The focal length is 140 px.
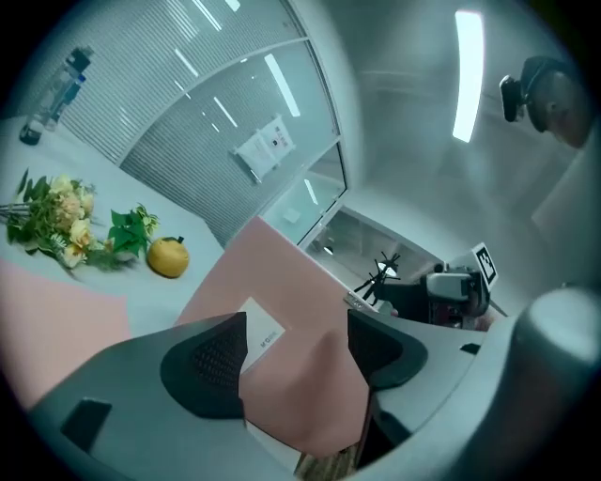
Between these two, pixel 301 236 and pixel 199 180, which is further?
pixel 301 236

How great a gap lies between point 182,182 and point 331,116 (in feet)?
5.10

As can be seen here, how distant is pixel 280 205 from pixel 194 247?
86.05 inches

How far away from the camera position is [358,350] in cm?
6.9

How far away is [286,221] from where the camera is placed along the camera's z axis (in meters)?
2.35

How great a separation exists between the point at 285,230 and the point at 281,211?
0.40m

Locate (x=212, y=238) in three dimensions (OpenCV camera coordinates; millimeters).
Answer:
(-458, -24, 686)

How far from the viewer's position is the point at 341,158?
5.597 feet

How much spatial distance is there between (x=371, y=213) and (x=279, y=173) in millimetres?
1560

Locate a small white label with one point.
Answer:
(258, 333)

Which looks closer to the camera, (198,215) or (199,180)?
(199,180)

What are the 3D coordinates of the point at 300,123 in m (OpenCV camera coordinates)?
(0.009, -1.089, 1.069)

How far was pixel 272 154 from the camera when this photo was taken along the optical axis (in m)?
1.08

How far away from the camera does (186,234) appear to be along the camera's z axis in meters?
0.48

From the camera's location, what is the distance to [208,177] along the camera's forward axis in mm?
868

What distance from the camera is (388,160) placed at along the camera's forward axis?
6.472 feet

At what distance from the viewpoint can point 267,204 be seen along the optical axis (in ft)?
4.42

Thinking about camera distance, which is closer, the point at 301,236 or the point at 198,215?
the point at 198,215
